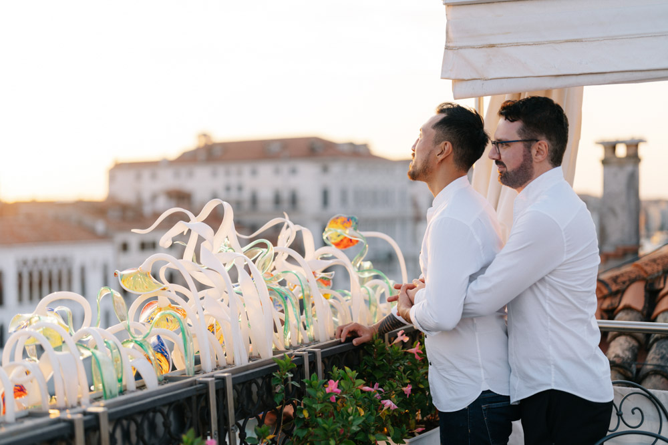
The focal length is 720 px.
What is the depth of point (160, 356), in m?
1.68
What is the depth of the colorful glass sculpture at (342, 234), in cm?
237.1
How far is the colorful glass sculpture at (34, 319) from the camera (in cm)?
150.5
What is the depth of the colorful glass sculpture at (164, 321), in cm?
180.4
